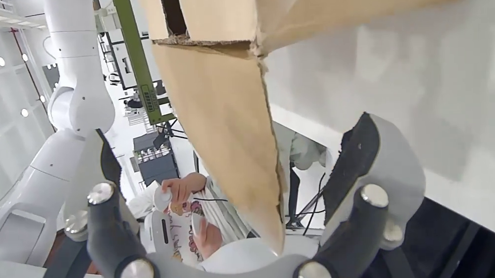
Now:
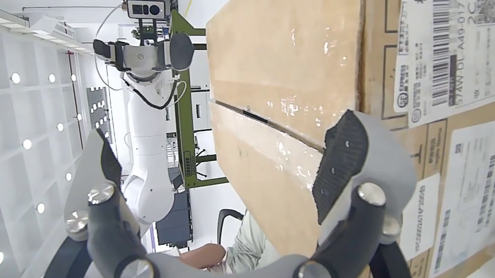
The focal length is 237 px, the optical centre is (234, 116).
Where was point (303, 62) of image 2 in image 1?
out of view
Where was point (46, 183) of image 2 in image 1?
[26, 171]
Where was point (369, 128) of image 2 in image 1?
moved
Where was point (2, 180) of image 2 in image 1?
out of view
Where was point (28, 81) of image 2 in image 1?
out of view
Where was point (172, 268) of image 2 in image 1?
on the gripper
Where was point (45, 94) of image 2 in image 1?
out of view
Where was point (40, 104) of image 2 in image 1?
out of view
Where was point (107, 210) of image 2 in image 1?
on the gripper
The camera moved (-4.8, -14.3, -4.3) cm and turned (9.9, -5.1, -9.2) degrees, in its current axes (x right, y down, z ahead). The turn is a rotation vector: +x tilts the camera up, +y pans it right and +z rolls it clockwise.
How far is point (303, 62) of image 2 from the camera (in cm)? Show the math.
Match in image 1: out of view, so can't triangulate
Depth ≈ 13.7 cm
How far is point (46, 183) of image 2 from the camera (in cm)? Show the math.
Match in image 1: (26, 171)
Lens distortion: too large to triangulate
Depth ≈ 539.3 cm
